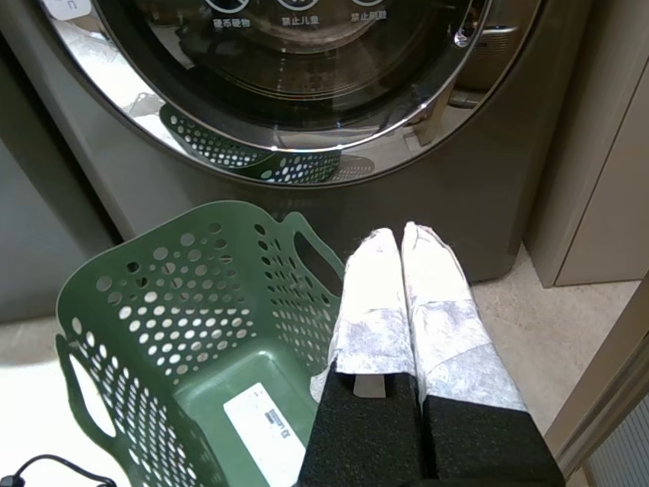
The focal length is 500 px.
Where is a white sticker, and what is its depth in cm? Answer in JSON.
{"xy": [267, 434], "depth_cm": 73.3}
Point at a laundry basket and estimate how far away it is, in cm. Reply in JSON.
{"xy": [195, 311], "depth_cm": 72.1}
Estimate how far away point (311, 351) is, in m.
0.714
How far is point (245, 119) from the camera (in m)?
0.589
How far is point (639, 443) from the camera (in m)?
0.456
